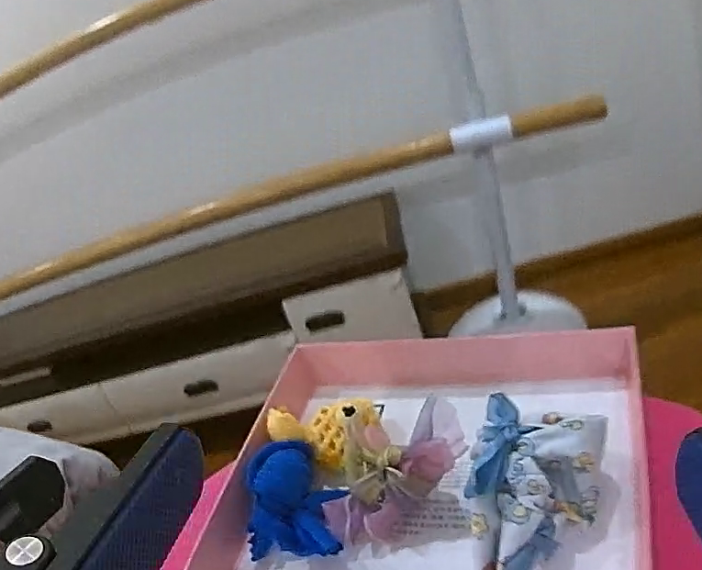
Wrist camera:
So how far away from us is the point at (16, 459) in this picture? 0.63 m
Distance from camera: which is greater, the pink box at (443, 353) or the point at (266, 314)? the point at (266, 314)
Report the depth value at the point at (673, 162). 1.51 m
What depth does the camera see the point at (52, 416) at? 1.49 m
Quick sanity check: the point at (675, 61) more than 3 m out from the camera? nope
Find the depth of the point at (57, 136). 1.42 m
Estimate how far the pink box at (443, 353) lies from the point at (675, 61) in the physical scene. 1.41 m
